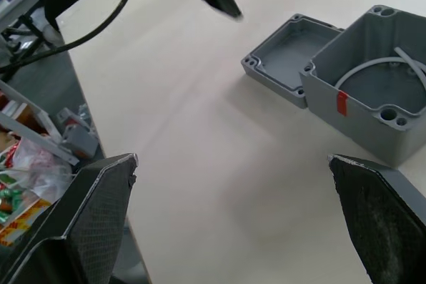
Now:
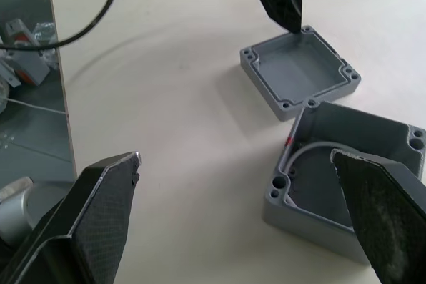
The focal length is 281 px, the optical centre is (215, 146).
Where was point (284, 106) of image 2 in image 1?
[300, 93]
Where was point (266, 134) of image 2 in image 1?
[287, 126]
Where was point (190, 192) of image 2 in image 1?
[230, 199]
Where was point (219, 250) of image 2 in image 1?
[271, 245]
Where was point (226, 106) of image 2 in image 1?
[244, 113]
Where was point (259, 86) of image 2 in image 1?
[268, 85]
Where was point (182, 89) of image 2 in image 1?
[201, 112]
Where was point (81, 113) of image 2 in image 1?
hidden
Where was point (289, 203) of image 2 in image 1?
moved
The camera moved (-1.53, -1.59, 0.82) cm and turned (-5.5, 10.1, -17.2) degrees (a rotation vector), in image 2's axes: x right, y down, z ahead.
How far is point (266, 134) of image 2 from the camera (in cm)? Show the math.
Same point in image 1: (287, 126)
Lens distortion: small
Without the rotation = (287, 126) rotated by (5.5, -10.1, 17.2) degrees = (244, 115)
Shift in x = 244 - 266 = -22 px
Pixels from centre = 244 - 215 = 29 px
Depth = (focal length * move right - pixels from centre * move ahead) / shift = (281 * (-1.53) - 29 * 0.82) / (-22) = (-429.93 - 23.78) / (-22) = -453.71 / (-22) = 20.6 cm
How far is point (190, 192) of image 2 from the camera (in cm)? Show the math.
Same point in image 1: (230, 199)
Lens distortion: small
Without the rotation = (230, 199) rotated by (5.5, -10.1, 17.2) degrees = (169, 167)
Shift in y = 167 - 192 = -25 px
Pixels from centre = 167 - 146 = 21 px
Depth = (focal length * move down - pixels from centre * move ahead) / shift = (281 * (-1.59) - 21 * 0.82) / (-25) = (-446.79 - 17.22) / (-25) = -464.01 / (-25) = 18.6 cm
